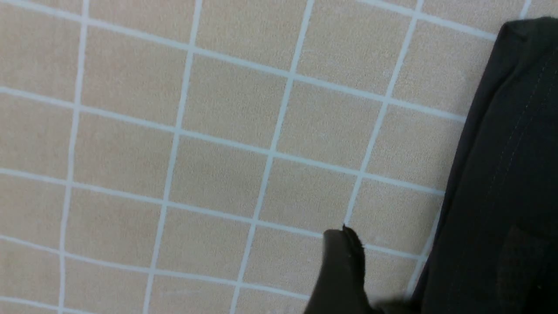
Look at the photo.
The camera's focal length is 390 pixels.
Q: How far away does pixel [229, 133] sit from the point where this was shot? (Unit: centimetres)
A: 22.2 cm.
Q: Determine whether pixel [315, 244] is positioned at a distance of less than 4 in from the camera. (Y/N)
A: N.
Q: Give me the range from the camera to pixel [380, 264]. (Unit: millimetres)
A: 254 mm.
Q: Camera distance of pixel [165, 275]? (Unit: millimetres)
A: 246 mm.
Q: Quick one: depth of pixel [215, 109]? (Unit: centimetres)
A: 21.9 cm.
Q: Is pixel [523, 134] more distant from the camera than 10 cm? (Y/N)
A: Y.
